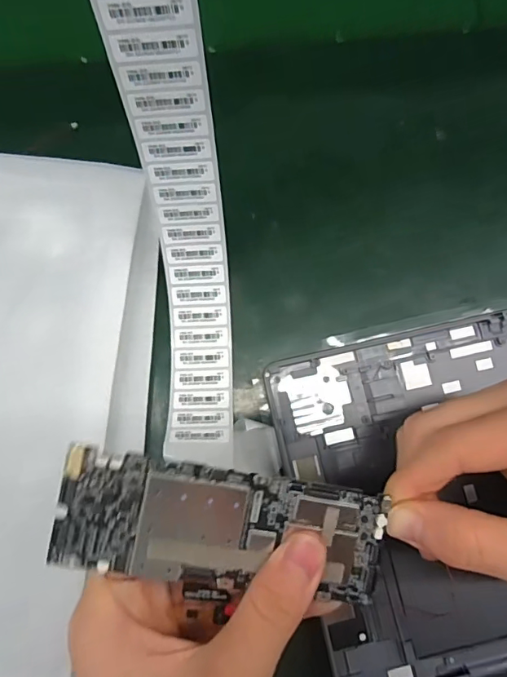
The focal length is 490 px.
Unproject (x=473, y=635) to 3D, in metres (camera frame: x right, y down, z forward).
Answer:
(0.108, 0.146, 0.239)

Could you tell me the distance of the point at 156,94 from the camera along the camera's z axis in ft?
0.625

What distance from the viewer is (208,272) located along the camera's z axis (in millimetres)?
269

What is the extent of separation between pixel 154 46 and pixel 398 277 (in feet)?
0.567

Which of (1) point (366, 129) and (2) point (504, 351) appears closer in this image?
(2) point (504, 351)

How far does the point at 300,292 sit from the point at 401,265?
60 millimetres

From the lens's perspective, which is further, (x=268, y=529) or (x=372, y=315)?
(x=372, y=315)

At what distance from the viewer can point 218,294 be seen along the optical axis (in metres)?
0.273

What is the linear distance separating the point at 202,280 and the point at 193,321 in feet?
0.080

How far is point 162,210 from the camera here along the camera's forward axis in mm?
243

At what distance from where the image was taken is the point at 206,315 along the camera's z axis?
0.276 meters

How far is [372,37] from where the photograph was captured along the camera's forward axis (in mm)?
316

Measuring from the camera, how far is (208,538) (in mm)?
182

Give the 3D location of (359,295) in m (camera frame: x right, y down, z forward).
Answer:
(0.061, -0.024, 0.278)

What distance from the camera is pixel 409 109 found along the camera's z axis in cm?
29.7

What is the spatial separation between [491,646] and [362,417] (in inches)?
4.90

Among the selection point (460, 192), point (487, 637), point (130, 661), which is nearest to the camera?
point (130, 661)

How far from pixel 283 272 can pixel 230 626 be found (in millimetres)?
178

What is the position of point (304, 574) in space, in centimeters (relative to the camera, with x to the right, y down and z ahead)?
(1.9, 8.6, 17.8)

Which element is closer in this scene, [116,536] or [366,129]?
[116,536]

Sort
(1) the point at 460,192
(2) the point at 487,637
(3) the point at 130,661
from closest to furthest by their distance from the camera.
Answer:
1. (3) the point at 130,661
2. (2) the point at 487,637
3. (1) the point at 460,192

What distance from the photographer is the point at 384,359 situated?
0.855 ft

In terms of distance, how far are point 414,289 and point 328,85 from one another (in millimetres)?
136
